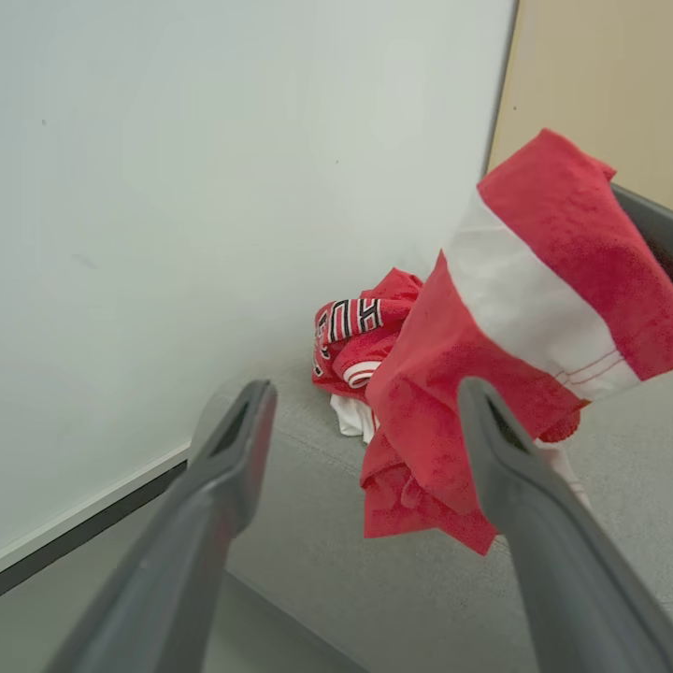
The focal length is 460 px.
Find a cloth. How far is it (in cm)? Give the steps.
Location: (358, 323)
Endpoints: (325, 388), (377, 285)
Size in pixels = √((377 − 325)² + (388 − 285)²) = 115 px
Real size ≈ 12.4 cm
Distance = focal length × real size ÷ size in pixels = 460 × 12.4 ÷ 115 = 49.6 cm
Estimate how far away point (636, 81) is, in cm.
123.1
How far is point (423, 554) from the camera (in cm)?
40.2
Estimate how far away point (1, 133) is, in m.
0.468
